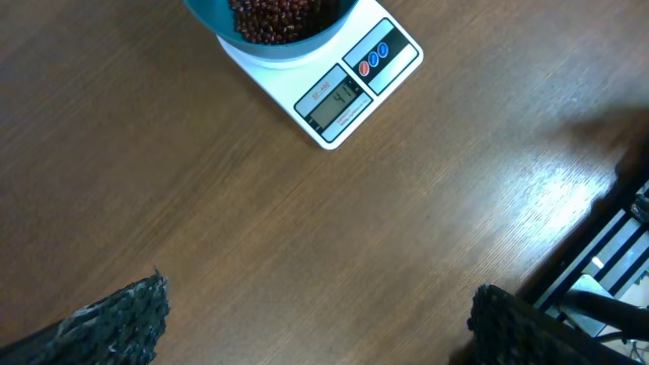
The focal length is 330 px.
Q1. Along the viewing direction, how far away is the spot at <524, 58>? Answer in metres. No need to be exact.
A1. Its depth is about 0.37 metres.

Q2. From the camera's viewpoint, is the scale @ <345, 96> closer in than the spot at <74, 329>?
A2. nope

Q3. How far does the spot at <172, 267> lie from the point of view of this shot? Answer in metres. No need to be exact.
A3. 0.35 metres from the camera.

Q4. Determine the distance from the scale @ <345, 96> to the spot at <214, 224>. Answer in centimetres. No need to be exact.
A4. Best guess: 20 centimetres.

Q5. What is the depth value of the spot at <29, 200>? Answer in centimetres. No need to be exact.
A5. About 36 centimetres.

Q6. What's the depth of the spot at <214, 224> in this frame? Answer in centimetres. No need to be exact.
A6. The spot at <214, 224> sits about 36 centimetres away.

